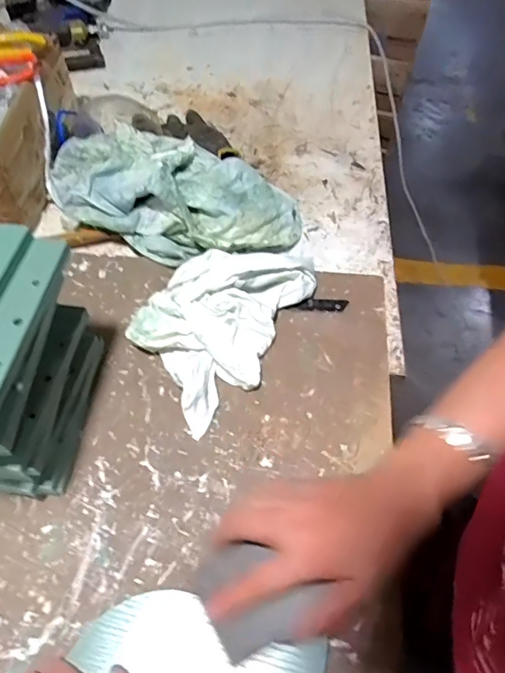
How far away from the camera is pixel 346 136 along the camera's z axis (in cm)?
72.8

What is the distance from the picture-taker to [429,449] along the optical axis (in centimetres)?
33.7

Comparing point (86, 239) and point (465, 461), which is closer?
point (465, 461)

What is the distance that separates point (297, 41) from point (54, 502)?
0.850m

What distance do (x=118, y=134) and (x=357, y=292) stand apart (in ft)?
1.159

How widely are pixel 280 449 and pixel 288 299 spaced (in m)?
0.157

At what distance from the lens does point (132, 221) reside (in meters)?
0.550

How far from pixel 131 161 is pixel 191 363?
0.898 feet

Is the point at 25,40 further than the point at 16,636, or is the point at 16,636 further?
the point at 25,40

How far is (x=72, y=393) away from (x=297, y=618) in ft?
0.825

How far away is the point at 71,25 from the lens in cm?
87.8

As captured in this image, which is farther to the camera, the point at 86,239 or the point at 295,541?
the point at 86,239

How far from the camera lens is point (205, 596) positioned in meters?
0.355

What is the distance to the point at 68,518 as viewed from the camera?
15.83 inches

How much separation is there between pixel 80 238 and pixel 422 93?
2236 mm

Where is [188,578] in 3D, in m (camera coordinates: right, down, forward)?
(-0.048, 0.182, 0.374)

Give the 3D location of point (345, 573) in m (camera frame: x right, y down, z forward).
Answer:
(0.062, 0.157, 0.329)

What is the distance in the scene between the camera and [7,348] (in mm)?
305

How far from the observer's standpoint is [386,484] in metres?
0.338

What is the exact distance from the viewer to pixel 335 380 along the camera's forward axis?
480 mm

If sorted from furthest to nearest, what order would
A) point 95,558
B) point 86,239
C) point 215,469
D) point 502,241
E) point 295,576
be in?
1. point 502,241
2. point 86,239
3. point 215,469
4. point 95,558
5. point 295,576

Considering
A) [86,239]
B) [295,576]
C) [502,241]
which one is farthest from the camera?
[502,241]

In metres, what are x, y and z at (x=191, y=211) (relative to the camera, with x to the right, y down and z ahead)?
(-0.067, -0.137, 0.546)
